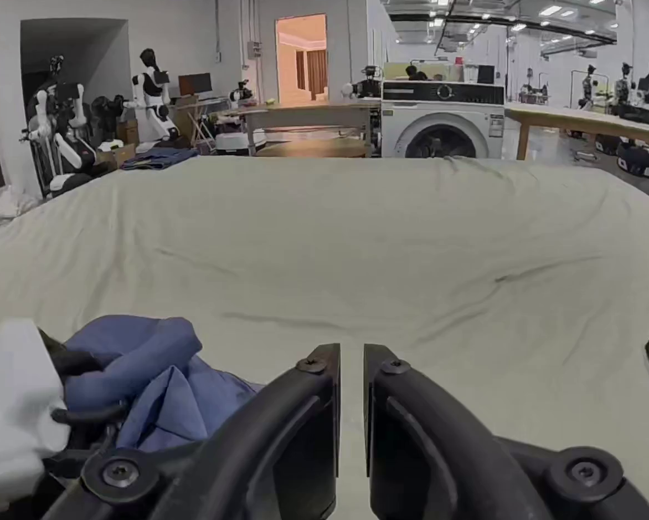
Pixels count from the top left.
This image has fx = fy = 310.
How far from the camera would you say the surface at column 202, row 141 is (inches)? 178.0 inches
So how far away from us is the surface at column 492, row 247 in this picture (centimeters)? 45.8 centimeters
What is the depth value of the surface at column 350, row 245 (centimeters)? 50.4 centimeters
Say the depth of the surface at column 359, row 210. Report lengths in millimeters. 627 millimeters
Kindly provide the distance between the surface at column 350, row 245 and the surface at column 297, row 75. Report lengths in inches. 281.6 inches
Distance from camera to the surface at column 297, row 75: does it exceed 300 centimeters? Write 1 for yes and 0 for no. 1
